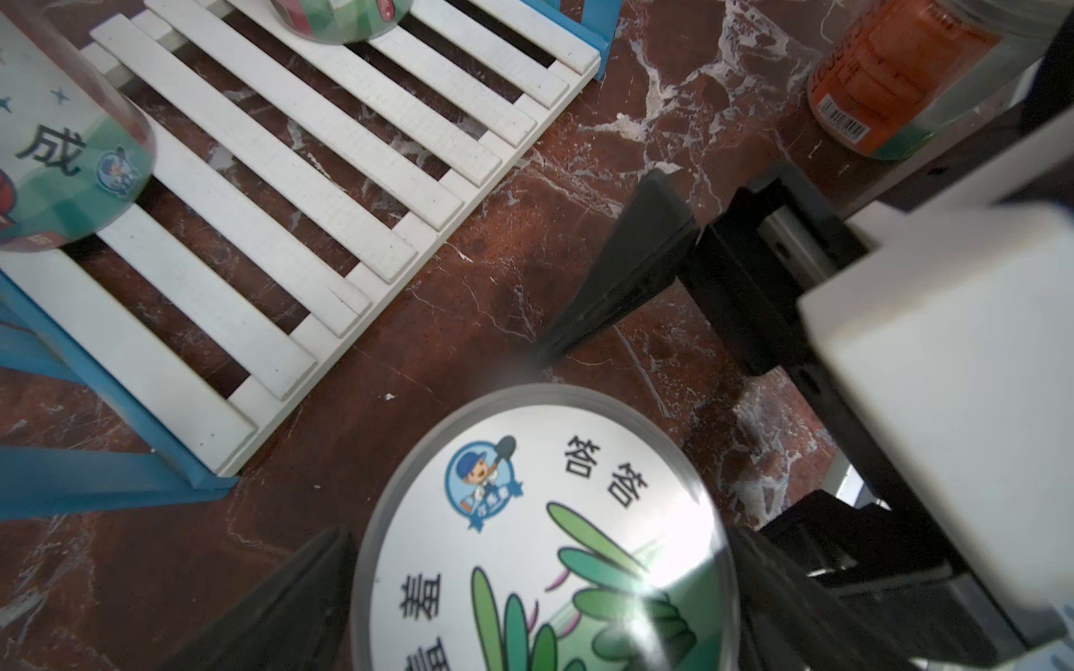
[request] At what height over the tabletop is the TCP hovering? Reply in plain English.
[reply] The fingertips are 72 mm off the tabletop.
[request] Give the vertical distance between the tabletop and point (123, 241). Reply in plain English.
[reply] Relative to the tabletop, the height of point (123, 241) is 19 mm.
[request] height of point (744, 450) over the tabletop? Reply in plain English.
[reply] Relative to the tabletop, the height of point (744, 450) is 0 mm.
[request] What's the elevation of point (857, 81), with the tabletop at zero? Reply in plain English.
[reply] Relative to the tabletop, the height of point (857, 81) is 29 mm.
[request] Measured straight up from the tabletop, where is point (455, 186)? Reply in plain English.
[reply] Relative to the tabletop, the height of point (455, 186) is 16 mm.
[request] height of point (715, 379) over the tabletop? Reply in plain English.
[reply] Relative to the tabletop, the height of point (715, 379) is 0 mm.
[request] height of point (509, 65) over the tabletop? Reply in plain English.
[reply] Point (509, 65) is 19 mm above the tabletop.
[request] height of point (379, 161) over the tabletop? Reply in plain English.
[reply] Measured up from the tabletop, point (379, 161) is at 19 mm.
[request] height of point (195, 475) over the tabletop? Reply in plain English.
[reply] Point (195, 475) is 21 mm above the tabletop.
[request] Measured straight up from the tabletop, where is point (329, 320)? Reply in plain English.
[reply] Measured up from the tabletop, point (329, 320) is at 18 mm.
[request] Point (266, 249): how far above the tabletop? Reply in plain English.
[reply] Measured up from the tabletop, point (266, 249) is at 19 mm.
